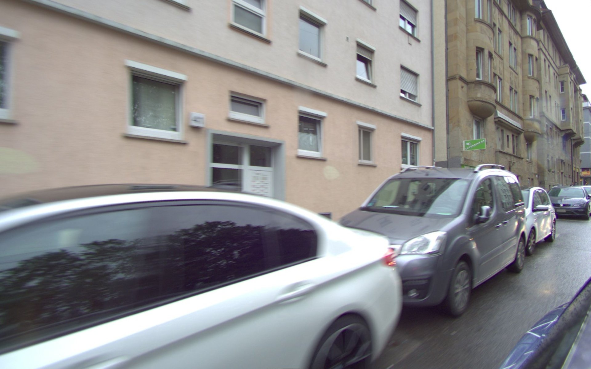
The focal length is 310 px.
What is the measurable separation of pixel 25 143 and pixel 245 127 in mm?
4002

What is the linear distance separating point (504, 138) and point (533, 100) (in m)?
7.15

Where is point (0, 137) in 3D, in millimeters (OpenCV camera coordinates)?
(-4292, -612, 4506)

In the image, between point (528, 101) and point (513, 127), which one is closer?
point (513, 127)

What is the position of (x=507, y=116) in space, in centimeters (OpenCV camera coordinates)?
(1468, -421, 2077)

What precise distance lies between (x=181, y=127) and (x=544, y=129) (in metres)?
35.8

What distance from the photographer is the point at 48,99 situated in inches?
192

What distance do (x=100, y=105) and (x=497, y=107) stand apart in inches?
877

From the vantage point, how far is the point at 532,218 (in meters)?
6.57

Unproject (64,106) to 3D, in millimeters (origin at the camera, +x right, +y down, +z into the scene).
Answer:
(-3711, -1166, 4988)

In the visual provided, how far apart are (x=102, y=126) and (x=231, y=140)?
8.91 feet

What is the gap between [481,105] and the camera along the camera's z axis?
16.7 meters

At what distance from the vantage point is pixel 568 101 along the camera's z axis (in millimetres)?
35836

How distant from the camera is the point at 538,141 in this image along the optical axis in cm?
2704

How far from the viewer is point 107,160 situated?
5.37 metres

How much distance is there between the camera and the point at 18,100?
463 centimetres

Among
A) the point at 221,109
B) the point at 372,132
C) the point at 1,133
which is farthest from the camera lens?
the point at 372,132

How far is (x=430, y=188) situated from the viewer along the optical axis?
18.0ft

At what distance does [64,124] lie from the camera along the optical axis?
4996mm

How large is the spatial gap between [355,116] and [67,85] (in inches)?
304

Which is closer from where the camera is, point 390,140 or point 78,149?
point 78,149

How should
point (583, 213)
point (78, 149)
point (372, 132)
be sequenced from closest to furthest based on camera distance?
point (78, 149) → point (372, 132) → point (583, 213)

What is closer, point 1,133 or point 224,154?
point 1,133
